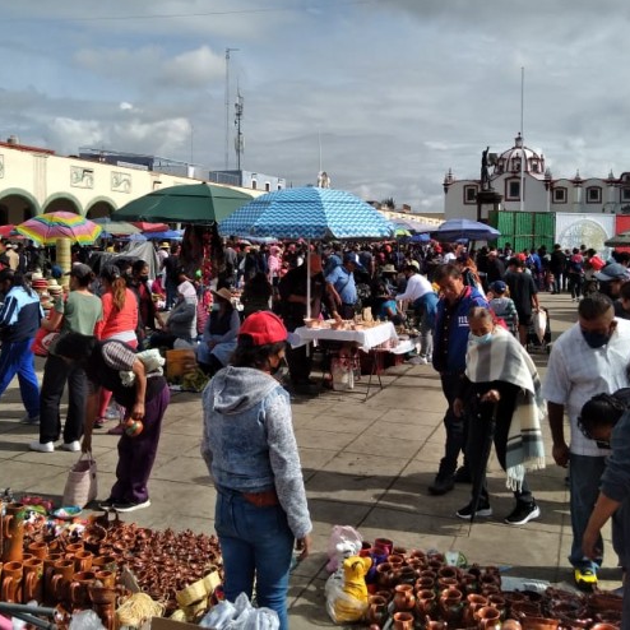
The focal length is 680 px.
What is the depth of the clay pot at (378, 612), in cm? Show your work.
Endpoints: (381, 595), (376, 629)
True size ~ 18.5 cm
Size in pixels = sqrt((381 - 376)**2 + (629 - 595)**2) = 34 px
Distance from the camera = focal length * true size / size in pixels = 680 * 18.5 / 34 = 370.0 cm
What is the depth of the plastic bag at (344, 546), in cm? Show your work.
Endpoints: (335, 525), (335, 571)
True size ~ 27.8 cm
Size in pixels = 571 - 525 = 46 px
Distance from the camera = focal length * true size / size in pixels = 680 * 27.8 / 46 = 411.0 cm
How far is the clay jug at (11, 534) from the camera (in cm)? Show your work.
Endpoints: (14, 508), (12, 561)
True size ~ 28.8 cm
Size in pixels = sqrt((14 - 12)**2 + (561 - 508)**2) = 53 px
Distance from the camera = focal length * true size / size in pixels = 680 * 28.8 / 53 = 369.5 cm
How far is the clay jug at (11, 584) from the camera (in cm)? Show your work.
Endpoints: (12, 561), (11, 602)
True size ~ 20.9 cm
Size in pixels = sqrt((12 - 11)**2 + (602 - 561)**2) = 41 px
Distance from the camera = focal length * true size / size in pixels = 680 * 20.9 / 41 = 346.6 cm
